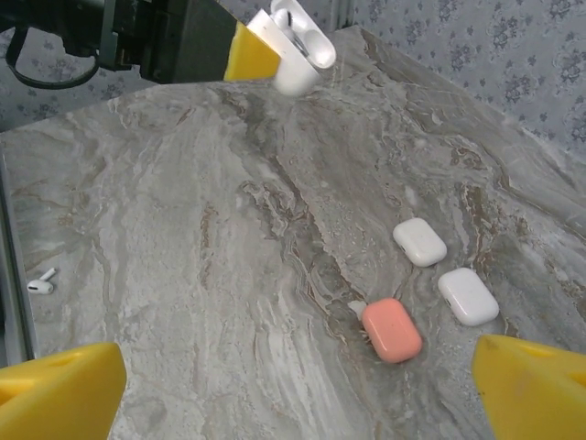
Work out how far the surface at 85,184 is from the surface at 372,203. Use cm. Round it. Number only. 38
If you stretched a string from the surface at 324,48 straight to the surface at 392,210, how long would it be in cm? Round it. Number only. 25
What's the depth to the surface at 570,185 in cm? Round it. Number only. 48
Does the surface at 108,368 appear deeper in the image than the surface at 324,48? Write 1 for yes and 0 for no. 0
